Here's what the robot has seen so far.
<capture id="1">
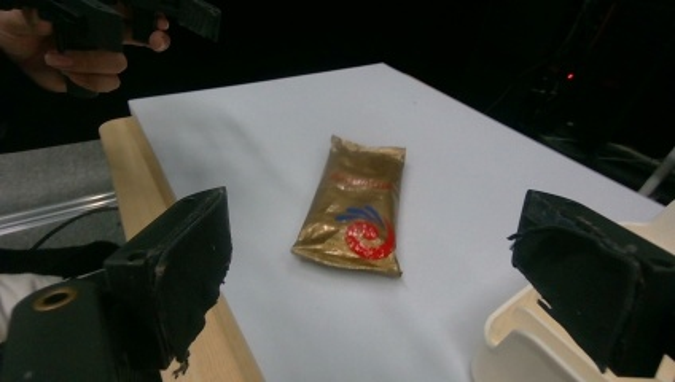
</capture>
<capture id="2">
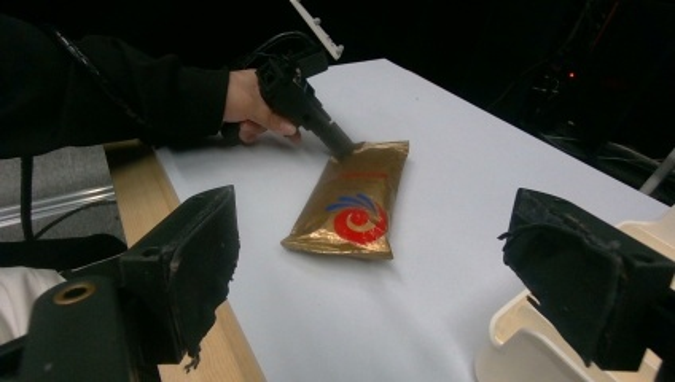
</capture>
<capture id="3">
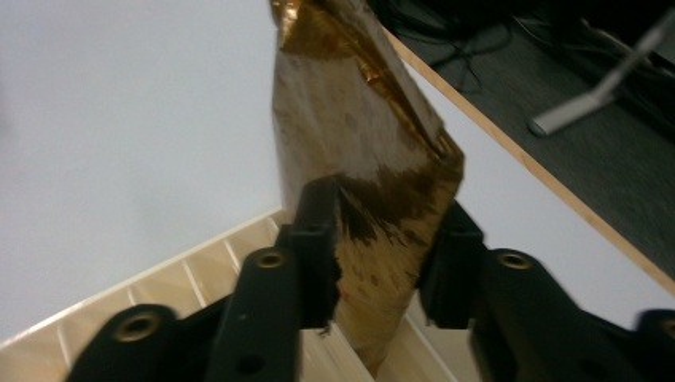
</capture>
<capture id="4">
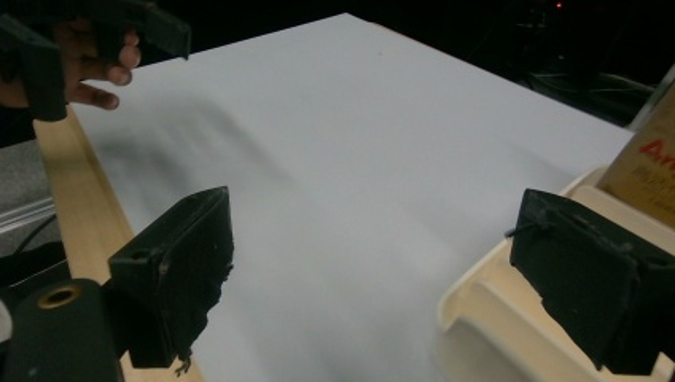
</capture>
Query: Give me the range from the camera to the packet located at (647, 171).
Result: about 21.7 cm
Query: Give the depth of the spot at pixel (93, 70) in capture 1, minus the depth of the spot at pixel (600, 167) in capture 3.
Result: -93.5 cm
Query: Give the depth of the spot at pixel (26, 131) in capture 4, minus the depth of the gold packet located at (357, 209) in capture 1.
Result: 84.1 cm
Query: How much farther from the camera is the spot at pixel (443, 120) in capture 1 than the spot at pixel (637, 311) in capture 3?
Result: 31.9 cm
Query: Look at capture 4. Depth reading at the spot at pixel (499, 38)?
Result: about 151.5 cm
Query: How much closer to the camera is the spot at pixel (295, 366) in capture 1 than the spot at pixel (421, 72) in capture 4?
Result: 27.0 cm
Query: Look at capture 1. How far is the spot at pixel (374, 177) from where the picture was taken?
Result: about 37.7 cm
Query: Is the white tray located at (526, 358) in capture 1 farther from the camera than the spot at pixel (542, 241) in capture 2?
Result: yes
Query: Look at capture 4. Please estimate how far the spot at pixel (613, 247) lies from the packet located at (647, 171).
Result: about 21.1 cm
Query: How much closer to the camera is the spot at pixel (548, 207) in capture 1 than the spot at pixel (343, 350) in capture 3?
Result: 8.5 cm
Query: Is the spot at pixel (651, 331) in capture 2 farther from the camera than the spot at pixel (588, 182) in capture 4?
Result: no
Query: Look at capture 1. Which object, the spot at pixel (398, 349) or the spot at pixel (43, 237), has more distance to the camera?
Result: the spot at pixel (43, 237)
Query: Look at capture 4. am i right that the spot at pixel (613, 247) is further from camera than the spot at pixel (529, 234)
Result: no
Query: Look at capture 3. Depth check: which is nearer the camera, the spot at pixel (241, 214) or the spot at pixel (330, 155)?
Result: the spot at pixel (330, 155)
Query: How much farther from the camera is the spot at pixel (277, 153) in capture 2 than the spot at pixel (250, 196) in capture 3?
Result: 16.5 cm
